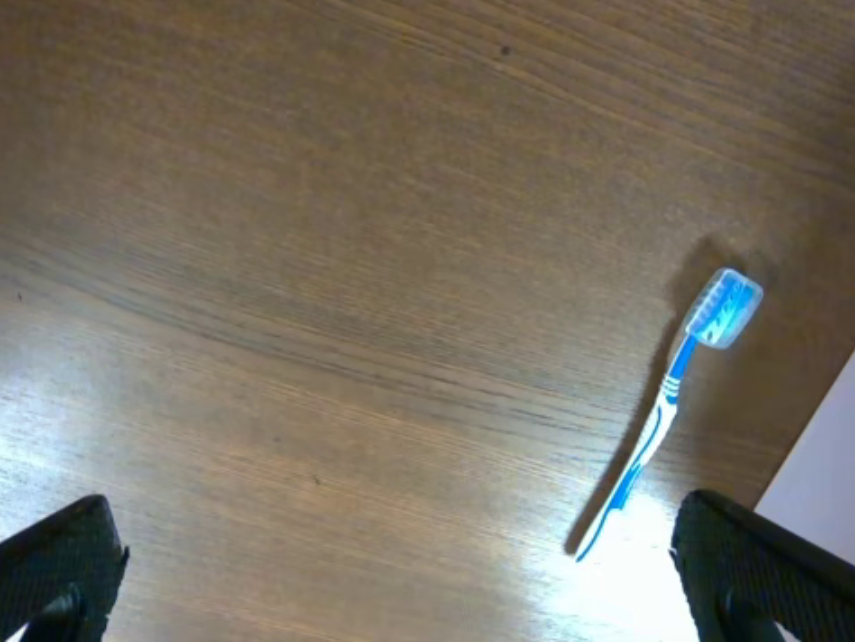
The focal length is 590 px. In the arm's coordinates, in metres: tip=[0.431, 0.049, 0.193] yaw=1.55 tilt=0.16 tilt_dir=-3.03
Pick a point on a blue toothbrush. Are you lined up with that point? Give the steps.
Blue toothbrush: pixel (729, 300)
Spot straight below the gripper: (411, 265)
Error right in the image ≈ 0.151 m
Error up in the image ≈ -0.011 m
Image right, in the arm's axes = (cos(yaw), sin(yaw)) = (cos(1.55), sin(1.55)) = (0.021, 1.000)
Image up, in the arm's axes = (-sin(yaw), cos(yaw)) = (-1.000, 0.021)
Move = error right · image right + error up · image up = 0.151 · (0.021, 1.000) + (-0.011) · (-1.000, 0.021) = (0.014, 0.151) m
Target = tip + move = (0.431, 0.049) + (0.014, 0.151) = (0.445, 0.200) m
Length of the move = √(0.014² + 0.151²) = 0.152 m
Lined up (within 0.02 m)? 0.152 ≥ 0.02, so no
